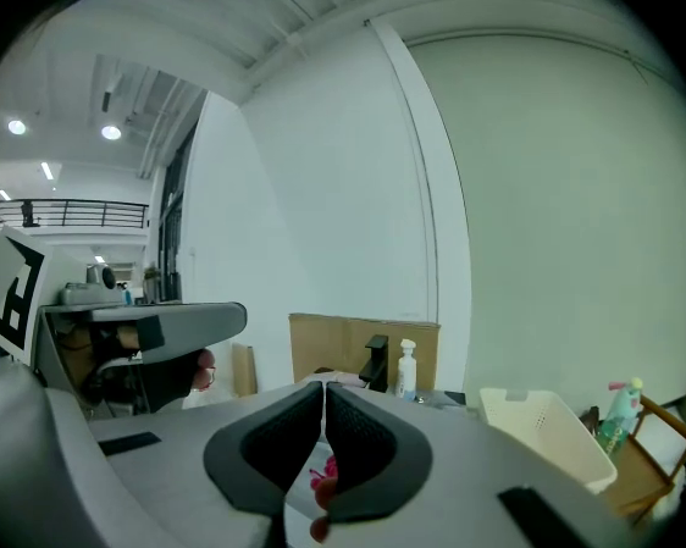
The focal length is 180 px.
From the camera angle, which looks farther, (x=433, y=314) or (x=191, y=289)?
(x=191, y=289)

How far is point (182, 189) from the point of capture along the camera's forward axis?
8.147 ft

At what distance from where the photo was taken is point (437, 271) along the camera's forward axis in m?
0.526

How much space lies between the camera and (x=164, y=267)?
302.3 cm

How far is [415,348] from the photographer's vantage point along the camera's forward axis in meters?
0.527

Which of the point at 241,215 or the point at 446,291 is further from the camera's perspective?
the point at 241,215

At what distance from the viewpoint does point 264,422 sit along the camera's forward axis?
5.5cm

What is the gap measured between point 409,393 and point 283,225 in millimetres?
845

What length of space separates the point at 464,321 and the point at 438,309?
83 mm

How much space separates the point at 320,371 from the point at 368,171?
78.6cm

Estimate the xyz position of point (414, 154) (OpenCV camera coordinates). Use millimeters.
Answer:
(256, -423, 581)

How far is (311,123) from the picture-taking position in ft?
2.654

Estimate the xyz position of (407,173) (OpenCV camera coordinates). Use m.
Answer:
(0.226, -0.350, 0.597)

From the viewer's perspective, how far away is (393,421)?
2.41 inches

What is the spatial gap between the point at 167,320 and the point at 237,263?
3.700 ft

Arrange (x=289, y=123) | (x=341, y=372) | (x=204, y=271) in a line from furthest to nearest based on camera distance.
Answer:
(x=204, y=271), (x=289, y=123), (x=341, y=372)

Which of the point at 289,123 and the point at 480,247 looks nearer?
the point at 480,247

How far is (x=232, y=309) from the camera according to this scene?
4.81 inches

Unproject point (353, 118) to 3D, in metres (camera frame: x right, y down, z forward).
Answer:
(0.058, -0.692, 0.699)

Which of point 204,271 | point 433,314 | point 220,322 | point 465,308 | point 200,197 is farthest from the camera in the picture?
point 200,197

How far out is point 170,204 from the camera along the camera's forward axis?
293.2cm

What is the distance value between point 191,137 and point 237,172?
364.3 centimetres

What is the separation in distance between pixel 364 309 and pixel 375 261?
17.4cm
